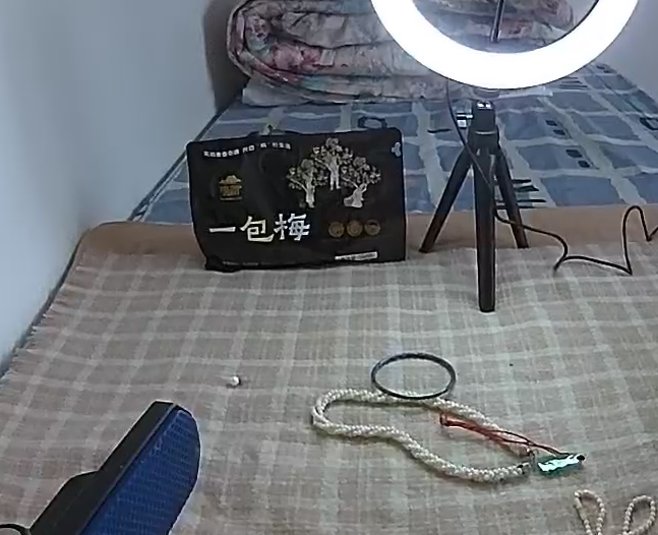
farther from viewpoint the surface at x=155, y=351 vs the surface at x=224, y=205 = The surface at x=224, y=205
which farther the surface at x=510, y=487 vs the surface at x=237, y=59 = The surface at x=237, y=59
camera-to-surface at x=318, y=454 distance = 46 centimeters
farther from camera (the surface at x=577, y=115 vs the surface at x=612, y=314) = The surface at x=577, y=115
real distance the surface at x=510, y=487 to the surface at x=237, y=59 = 109 centimeters
